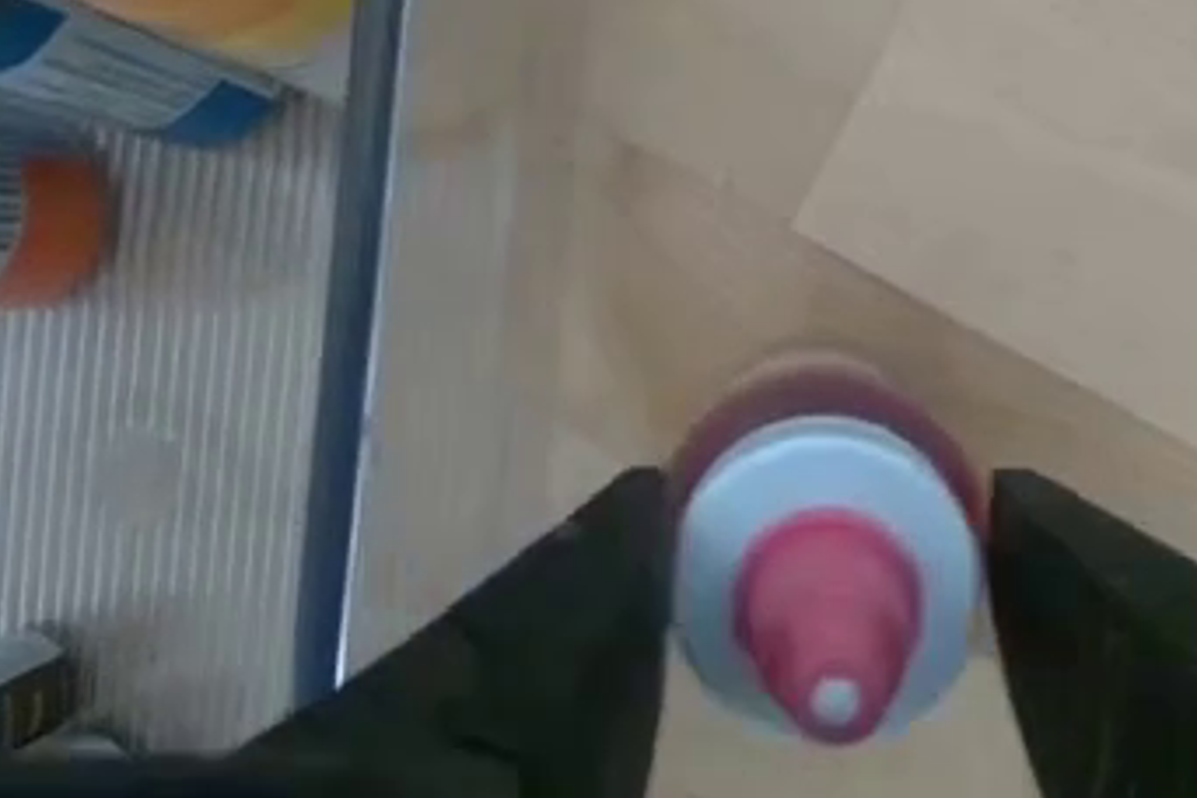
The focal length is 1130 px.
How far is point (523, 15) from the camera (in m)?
0.188
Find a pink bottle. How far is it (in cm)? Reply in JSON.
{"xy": [824, 477], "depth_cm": 9.0}
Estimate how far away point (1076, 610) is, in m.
0.083
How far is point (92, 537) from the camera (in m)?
0.197
